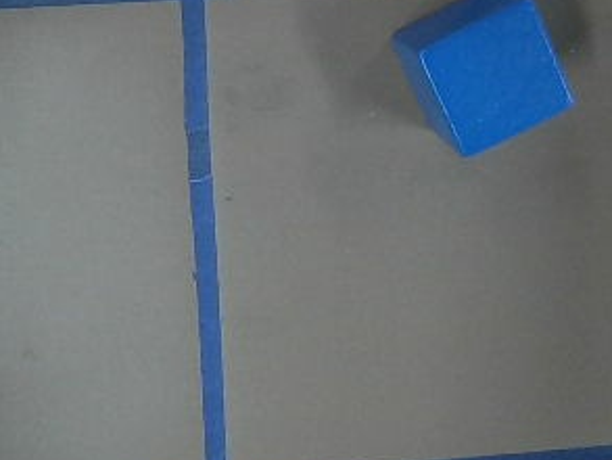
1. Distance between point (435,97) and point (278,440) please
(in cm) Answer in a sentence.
A string stretched from point (435,97) to point (278,440) would measure 19.0cm.
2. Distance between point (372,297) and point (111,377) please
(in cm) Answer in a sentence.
A string stretched from point (372,297) to point (111,377) would measure 12.7cm.
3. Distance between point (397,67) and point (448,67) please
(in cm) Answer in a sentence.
A string stretched from point (397,67) to point (448,67) would measure 5.3cm.
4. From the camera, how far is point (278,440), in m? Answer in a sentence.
Point (278,440) is at a depth of 0.475m.
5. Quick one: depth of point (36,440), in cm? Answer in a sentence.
From the lens, point (36,440) is about 45.9cm away.
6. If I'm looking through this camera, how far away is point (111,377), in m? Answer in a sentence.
From the lens, point (111,377) is about 0.453m away.
